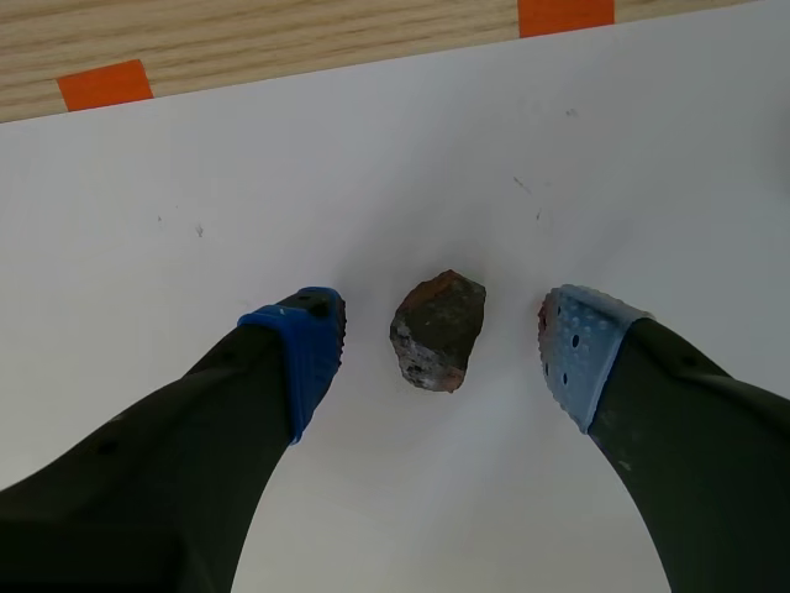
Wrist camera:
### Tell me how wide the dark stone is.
roughly 19 millimeters

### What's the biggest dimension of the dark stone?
roughly 28 millimeters

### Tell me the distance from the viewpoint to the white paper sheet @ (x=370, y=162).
roughly 111 millimeters

